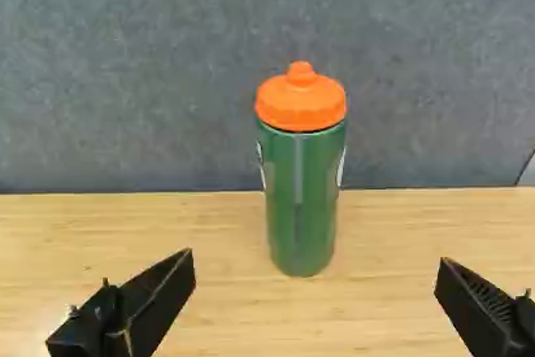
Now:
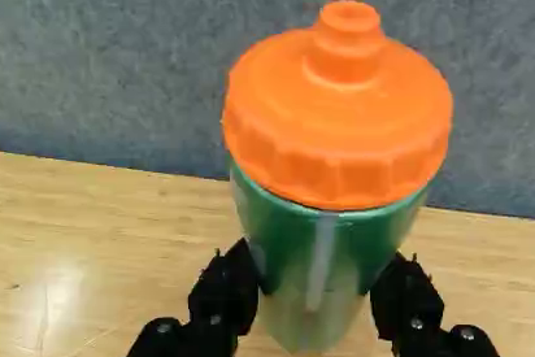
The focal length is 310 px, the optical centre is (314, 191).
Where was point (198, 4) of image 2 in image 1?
[207, 73]
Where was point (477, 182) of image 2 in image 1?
[402, 168]
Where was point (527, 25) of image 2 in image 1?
[392, 61]
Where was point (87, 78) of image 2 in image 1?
[132, 128]
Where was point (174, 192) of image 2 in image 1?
[192, 201]
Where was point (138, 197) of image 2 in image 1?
[166, 208]
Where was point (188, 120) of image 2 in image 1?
[199, 149]
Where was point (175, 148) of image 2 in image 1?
[189, 173]
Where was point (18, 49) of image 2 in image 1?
[87, 114]
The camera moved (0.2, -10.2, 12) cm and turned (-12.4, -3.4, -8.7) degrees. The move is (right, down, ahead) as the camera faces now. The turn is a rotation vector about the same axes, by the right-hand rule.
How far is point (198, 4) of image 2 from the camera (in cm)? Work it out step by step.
Same point in image 1: (207, 73)
Lens distortion: small
Corrected for the turn = (207, 73) rotated by (12.4, 3.4, 8.7) degrees = (242, -25)
Disparity in x = 242 − 198 = 44 px
Pixels from centre = 242 − 314 = -72 px
Depth = (focal length × move right − pixels from centre × move ahead) / disparity = (310 × 0.2 − (-72) × 12) / 44 = (62 − (-864)) / 44 = 926 / 44 = 21.0 cm
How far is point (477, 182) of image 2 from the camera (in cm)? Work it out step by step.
Same point in image 1: (402, 168)
Lens distortion: small
Corrected for the turn = (402, 168) rotated by (12.4, 3.4, 8.7) degrees = (434, 114)
Disparity in y = 114 − 182 = -68 px
Pixels from centre = 114 − 191 = -77 px
Depth = (focal length × move down − pixels from centre × move ahead) / disparity = (310 × (-10.2) − (-77) × 12) / (-68) = (-3162 − (-924)) / (-68) = -2238 / (-68) = 32.9 cm
